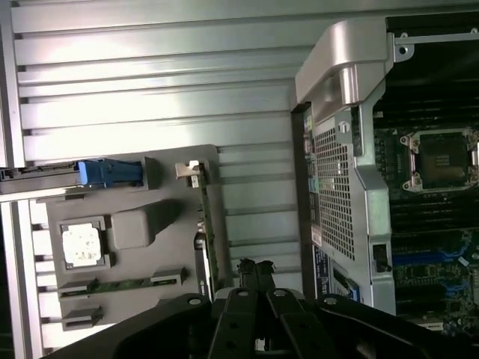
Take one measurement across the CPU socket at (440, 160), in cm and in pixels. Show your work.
Real size: about 7.4 cm
Endpoints: (438, 130), (442, 191)
Size in the image = sqrt((442 - 438)^2 + (191 - 130)^2) = 61 px
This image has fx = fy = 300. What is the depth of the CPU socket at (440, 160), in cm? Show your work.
Distance = focal length * real size / size in the image = 300 * 7.4 / 61 = 36.4 cm
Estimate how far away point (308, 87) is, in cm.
27.1
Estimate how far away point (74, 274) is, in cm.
36.2
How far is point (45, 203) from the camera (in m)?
0.367
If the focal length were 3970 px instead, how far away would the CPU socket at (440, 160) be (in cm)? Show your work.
Distance = focal length * real size / size in the image = 3970 * 7.4 / 61 = 481.6 cm
